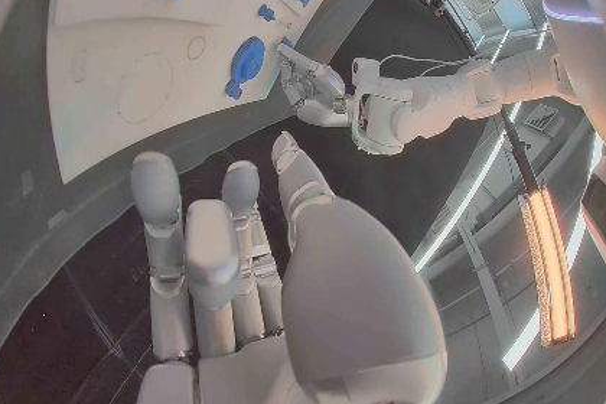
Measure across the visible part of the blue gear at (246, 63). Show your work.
Physical size ≈ 6.2 cm
Opposite edges: (237, 82), (259, 37)
Size in pixels = √((259 - 237)² + (82 - 37)²) = 50 px
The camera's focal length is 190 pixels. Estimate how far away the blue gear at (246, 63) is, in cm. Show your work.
Distance from the camera = focal length · physical size / size in pixels = 190 · 6.2 / 50 = 23.6 cm
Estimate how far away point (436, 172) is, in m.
1.033
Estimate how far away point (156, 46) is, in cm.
11.4
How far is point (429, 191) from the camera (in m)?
1.075
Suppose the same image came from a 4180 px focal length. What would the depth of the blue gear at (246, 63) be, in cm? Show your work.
Distance from the camera = focal length · physical size / size in pixels = 4180 · 6.2 / 50 = 518.3 cm
